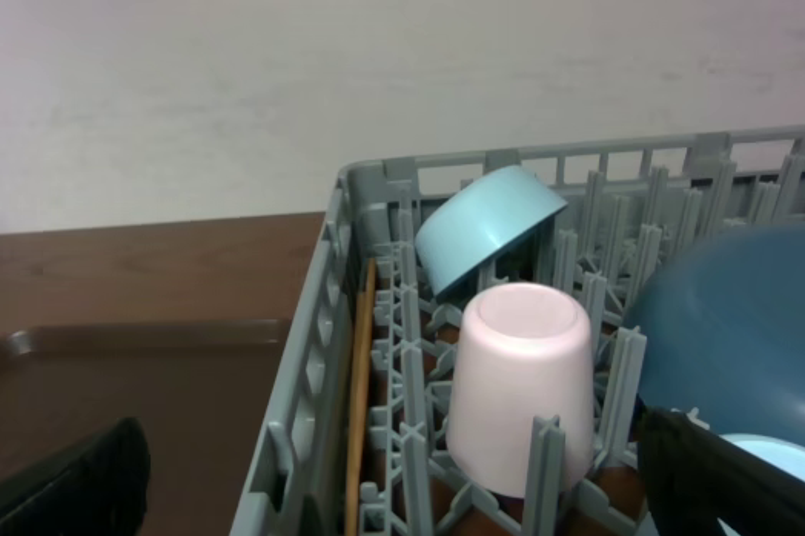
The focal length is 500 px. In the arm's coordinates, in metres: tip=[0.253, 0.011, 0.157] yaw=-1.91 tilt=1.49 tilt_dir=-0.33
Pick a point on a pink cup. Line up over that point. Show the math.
Pink cup: at (521, 378)
Where the gripper would land: below the image
Offset right in the image ≈ 0.051 m
Offset up in the image ≈ 0.099 m
Image right, in the arm's axes = (cos(yaw), sin(yaw)) = (cos(-1.91), sin(-1.91)) = (-0.333, -0.943)
Image up, in the arm's axes = (-sin(yaw), cos(yaw)) = (0.943, -0.333)
Move = offset right × image right + offset up × image up = 0.051 × (-0.333, -0.943) + 0.099 × (0.943, -0.333) = (0.076, -0.081) m
New position = tip + move = (0.253, 0.011) + (0.076, -0.081) = (0.329, -0.070) m
Length of the move = √(0.076² + (-0.081)²) = 0.111 m
Lined up to begin with (within 0.02 m)? 0.111 ≥ 0.02, so no
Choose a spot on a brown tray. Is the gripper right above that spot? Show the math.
Brown tray: at (51, 383)
Where the gripper would land: below the image
Offset right in the image ≈ -0.280 m
Offset up in the image ≈ 0.227 m
Image right, in the arm's axes = (cos(yaw), sin(yaw)) = (cos(-1.91), sin(-1.91)) = (-0.333, -0.943)
Image up, in the arm's axes = (-sin(yaw), cos(yaw)) = (0.943, -0.333)
Move = offset right × image right + offset up × image up = -0.280 × (-0.333, -0.943) + 0.227 × (0.943, -0.333) = (0.307, 0.188) m
New position = tip + move = (0.253, 0.011) + (0.307, 0.188) = (0.560, 0.199) m
Length of the move = √(0.307² + 0.188²) = 0.360 m
Lined up (within 0.02 m)? 0.360 ≥ 0.02, so no
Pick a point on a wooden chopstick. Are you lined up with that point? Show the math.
Wooden chopstick: at (364, 298)
Where the gripper would land: below the image
Offset right in the image ≈ -0.033 m
Offset up in the image ≈ 0.280 m
Image right, in the arm's axes = (cos(yaw), sin(yaw)) = (cos(-1.91), sin(-1.91)) = (-0.333, -0.943)
Image up, in the arm's axes = (-sin(yaw), cos(yaw)) = (0.943, -0.333)
Move = offset right × image right + offset up × image up = -0.033 × (-0.333, -0.943) + 0.280 × (0.943, -0.333) = (0.275, -0.062) m
New position = tip + move = (0.253, 0.011) + (0.275, -0.062) = (0.528, -0.051) m
Length of the move = √(0.275² + (-0.062)²) = 0.282 m
Lined up (within 0.02 m)? 0.282 ≥ 0.02, so no
